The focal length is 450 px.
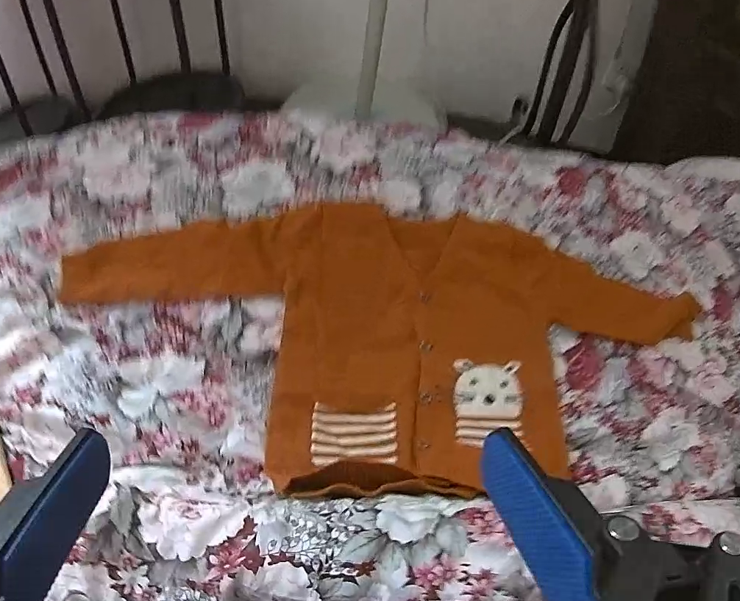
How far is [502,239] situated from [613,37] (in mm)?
762

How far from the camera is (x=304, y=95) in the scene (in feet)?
3.159

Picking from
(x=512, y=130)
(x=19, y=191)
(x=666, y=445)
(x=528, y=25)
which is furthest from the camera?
(x=512, y=130)

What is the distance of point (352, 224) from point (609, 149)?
92.7 cm

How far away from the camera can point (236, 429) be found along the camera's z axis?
1.325 ft

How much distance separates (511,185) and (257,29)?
69.2cm

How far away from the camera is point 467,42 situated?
34.98 inches

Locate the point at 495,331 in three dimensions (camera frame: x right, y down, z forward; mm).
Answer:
(144, 35, 503)

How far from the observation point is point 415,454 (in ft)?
1.314

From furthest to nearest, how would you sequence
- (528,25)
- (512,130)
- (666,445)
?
(512,130) > (528,25) > (666,445)

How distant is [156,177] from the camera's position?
0.555 m

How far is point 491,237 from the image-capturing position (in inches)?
22.52

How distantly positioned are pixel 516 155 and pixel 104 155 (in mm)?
627

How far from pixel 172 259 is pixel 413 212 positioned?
1.026ft

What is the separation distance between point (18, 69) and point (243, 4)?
63.6 cm

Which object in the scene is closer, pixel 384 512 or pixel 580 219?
pixel 384 512

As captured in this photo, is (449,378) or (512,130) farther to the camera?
(512,130)

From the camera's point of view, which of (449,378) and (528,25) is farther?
(528,25)

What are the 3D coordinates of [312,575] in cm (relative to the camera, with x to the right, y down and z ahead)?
(-3.4, 19.8, 28.0)

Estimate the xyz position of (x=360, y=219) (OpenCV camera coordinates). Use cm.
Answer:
(-1.0, -10.3, 56.8)

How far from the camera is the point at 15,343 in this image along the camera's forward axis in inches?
15.58

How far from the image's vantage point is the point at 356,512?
1.044 ft

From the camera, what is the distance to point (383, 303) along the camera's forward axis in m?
0.515
